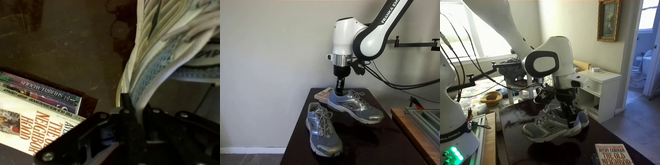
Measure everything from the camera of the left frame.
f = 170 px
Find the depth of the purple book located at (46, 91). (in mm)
283 millimeters from the camera.

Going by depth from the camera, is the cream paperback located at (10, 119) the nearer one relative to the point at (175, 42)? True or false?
false

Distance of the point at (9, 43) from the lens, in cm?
Roughly 27.9 centimeters.

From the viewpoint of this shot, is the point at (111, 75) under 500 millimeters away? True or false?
true

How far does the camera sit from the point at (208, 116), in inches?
Around 6.3 inches.

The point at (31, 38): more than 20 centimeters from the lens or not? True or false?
true

